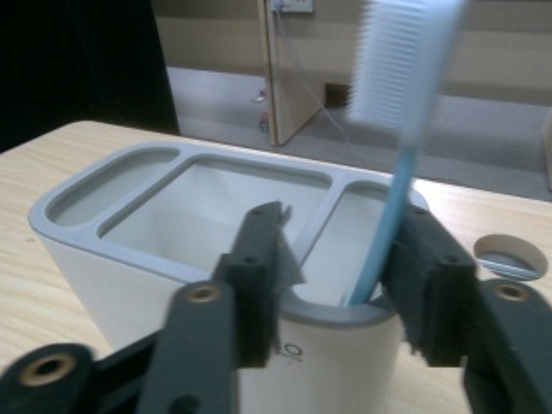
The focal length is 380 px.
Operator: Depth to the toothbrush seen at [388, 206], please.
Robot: About 0.082 metres from the camera.
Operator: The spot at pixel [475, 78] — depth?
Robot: Somewhere near 1.253 metres.
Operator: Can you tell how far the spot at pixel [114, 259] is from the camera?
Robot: 0.126 metres, roughly.
